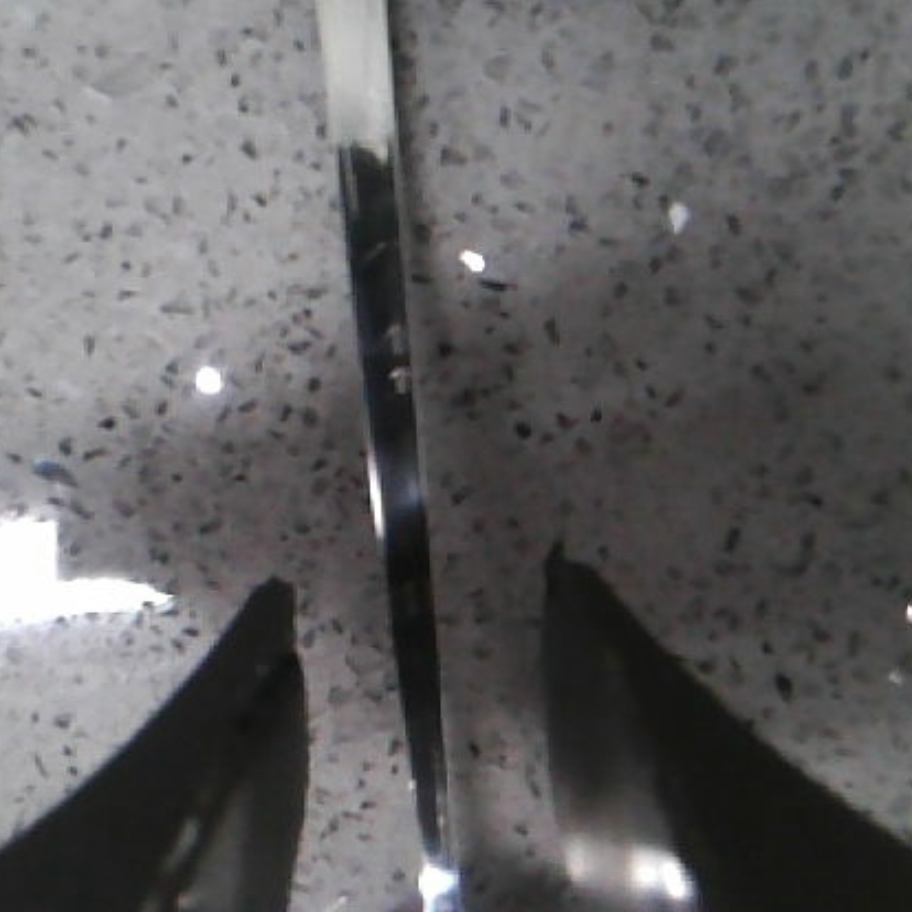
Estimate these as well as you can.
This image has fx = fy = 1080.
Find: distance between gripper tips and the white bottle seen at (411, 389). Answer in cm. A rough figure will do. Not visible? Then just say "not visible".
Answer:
not visible
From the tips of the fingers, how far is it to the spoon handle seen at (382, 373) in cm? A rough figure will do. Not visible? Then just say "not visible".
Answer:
4cm
